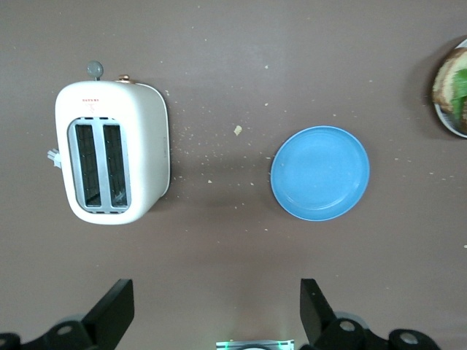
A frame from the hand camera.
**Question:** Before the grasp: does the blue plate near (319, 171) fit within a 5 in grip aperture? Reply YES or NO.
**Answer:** NO

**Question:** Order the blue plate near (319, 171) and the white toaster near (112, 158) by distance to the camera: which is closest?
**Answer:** The white toaster

